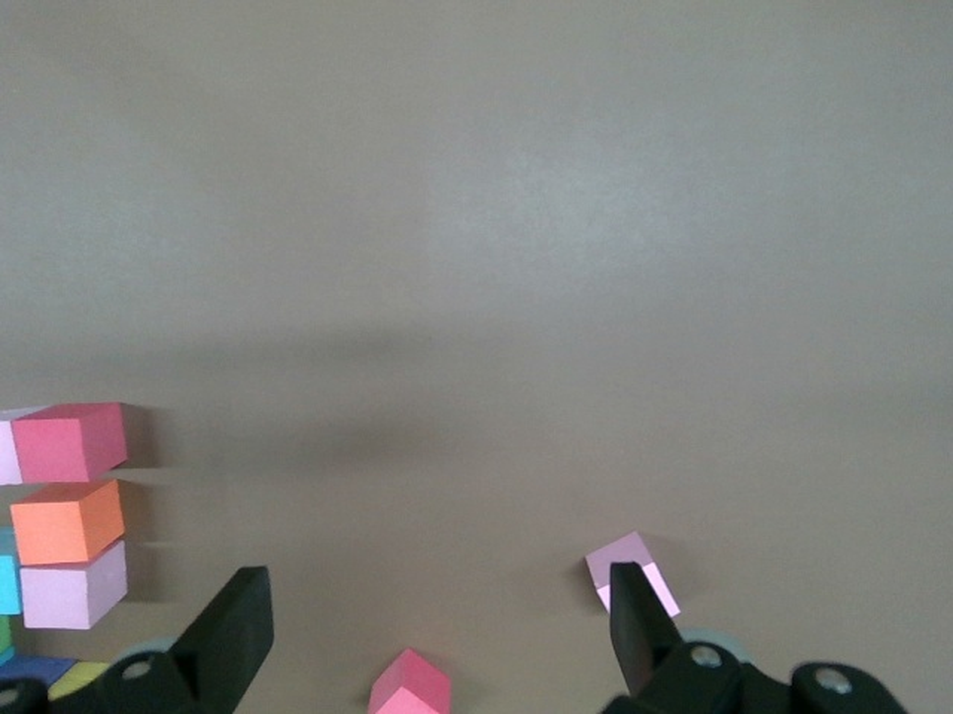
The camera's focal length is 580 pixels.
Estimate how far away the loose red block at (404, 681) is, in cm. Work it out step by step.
Actual span ≈ 7.8 cm
Edge pixels: (375, 681), (450, 681)
Span in pixels = 450 − 375 = 75 px
Depth = focal length × actual span ÷ span in pixels = 580 × 7.8 ÷ 75 = 60.3 cm
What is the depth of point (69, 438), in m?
0.507
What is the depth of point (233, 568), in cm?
59.5
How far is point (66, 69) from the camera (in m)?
0.515
